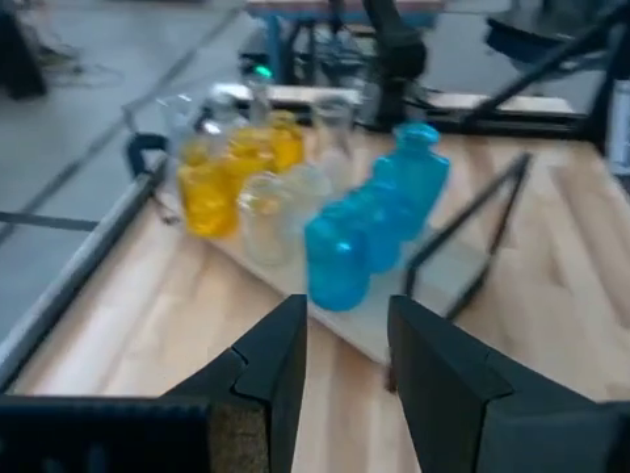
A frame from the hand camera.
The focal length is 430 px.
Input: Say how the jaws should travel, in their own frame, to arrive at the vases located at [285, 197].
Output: Left 4.3 cm, down 5.7 cm, forward 34.6 cm
